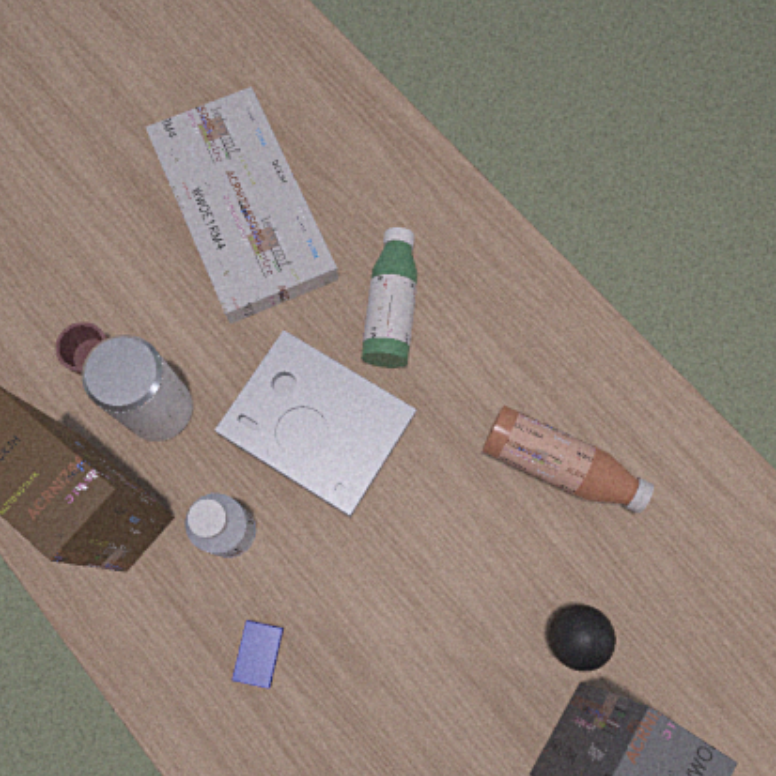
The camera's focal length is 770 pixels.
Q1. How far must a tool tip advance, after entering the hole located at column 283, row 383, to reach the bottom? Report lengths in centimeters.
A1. 1.4

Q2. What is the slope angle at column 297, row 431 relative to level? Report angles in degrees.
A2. 0

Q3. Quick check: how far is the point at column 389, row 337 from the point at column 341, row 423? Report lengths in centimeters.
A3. 9.2

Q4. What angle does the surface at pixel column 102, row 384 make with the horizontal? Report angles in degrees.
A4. 0

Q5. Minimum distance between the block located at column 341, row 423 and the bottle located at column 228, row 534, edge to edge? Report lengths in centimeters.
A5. 4.5

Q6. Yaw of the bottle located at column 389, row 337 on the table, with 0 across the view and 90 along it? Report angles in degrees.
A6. 84

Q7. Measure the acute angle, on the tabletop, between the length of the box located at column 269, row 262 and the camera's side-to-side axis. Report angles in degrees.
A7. 66

